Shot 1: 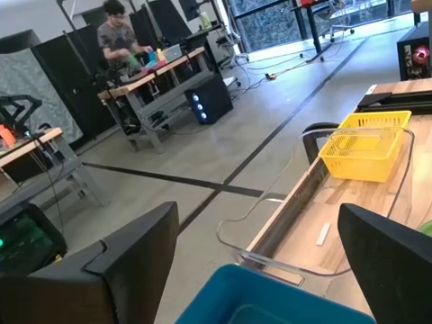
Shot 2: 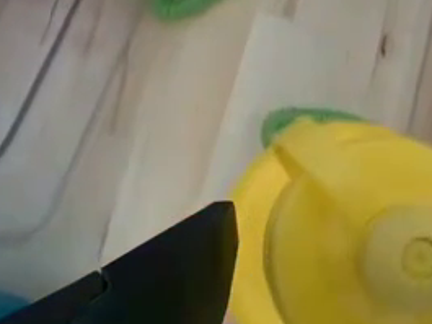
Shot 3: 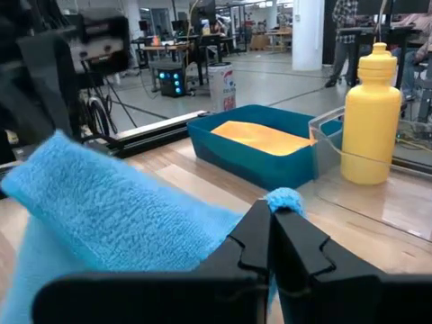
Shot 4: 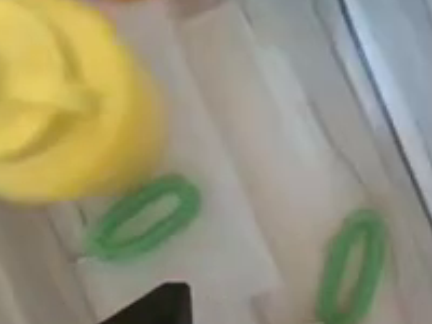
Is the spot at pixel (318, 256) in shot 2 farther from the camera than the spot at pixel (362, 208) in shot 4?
No
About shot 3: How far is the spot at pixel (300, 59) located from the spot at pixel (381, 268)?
5.66m
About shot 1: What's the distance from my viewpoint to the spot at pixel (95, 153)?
4.91m
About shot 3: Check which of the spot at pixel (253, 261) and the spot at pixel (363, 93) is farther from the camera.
The spot at pixel (363, 93)
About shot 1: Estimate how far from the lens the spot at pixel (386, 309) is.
0.08m
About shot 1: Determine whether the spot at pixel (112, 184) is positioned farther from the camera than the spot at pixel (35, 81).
No
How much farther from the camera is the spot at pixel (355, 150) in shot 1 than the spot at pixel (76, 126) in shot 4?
0.32m
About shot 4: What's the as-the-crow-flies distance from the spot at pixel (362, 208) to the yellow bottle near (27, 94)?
0.22m
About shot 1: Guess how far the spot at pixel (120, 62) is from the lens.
3.62m
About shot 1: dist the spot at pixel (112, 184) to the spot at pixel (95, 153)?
1.72m
